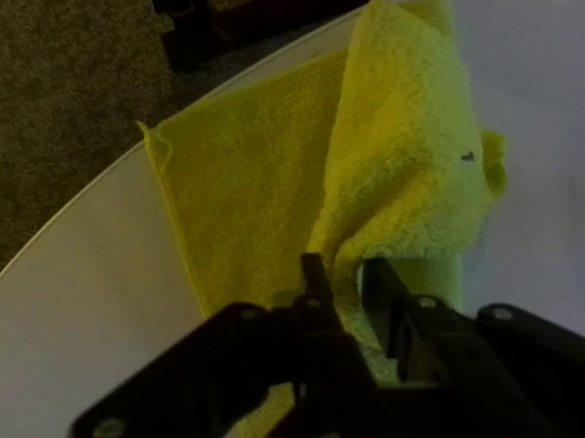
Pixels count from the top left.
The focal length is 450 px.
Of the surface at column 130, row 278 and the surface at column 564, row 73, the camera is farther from the surface at column 130, row 278.
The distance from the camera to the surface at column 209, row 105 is 228 mm.
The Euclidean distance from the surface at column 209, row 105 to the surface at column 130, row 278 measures 111 mm.
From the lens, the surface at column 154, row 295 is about 257 mm away.
